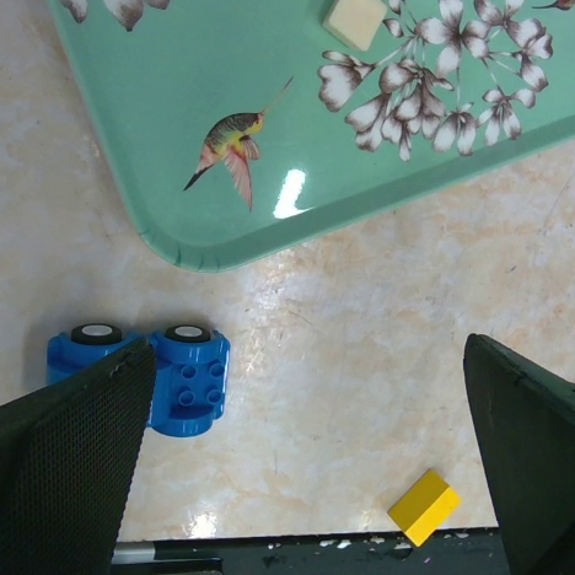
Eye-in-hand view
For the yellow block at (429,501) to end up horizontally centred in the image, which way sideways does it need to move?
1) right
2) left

2) left

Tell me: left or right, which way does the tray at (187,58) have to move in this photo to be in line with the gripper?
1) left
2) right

2) right

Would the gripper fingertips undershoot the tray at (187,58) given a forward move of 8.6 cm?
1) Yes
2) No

1) Yes

